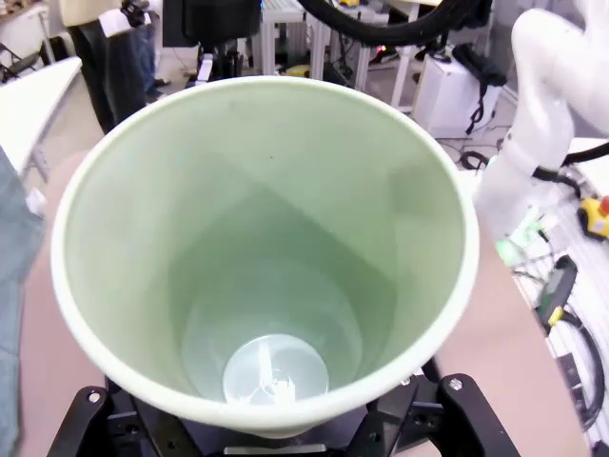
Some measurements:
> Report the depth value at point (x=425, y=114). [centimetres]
~197.3 cm
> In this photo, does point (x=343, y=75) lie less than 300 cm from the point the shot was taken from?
yes
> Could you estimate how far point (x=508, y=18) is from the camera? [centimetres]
~247.1 cm
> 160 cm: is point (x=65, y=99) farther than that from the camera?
yes
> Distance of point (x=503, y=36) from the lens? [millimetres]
~2600 mm
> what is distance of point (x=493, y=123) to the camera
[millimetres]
~2222 mm
